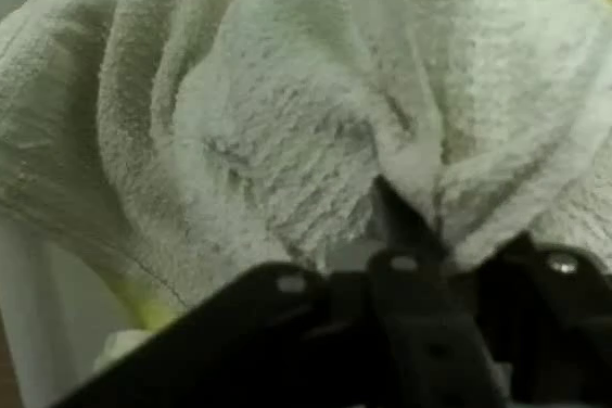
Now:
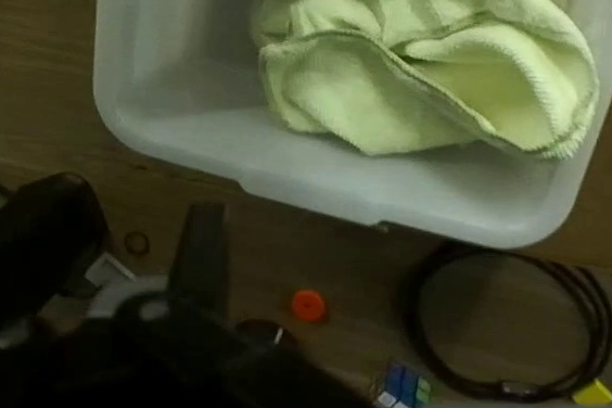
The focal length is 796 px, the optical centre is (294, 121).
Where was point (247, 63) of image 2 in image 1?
hidden
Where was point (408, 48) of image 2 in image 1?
hidden
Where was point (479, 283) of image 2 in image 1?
out of view
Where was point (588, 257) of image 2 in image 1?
out of view
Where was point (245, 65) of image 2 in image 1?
hidden
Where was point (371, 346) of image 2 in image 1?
out of view
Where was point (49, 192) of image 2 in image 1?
out of view
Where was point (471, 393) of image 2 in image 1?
out of view
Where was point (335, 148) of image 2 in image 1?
out of view
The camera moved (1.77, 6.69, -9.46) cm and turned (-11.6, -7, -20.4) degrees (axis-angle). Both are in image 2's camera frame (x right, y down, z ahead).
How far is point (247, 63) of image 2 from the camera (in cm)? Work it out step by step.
Match in image 1: hidden, so can't triangulate
Estimated depth ≈ 52.2 cm
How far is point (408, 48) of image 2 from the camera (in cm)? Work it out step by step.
Match in image 1: hidden, so can't triangulate
Estimated depth ≈ 43.6 cm
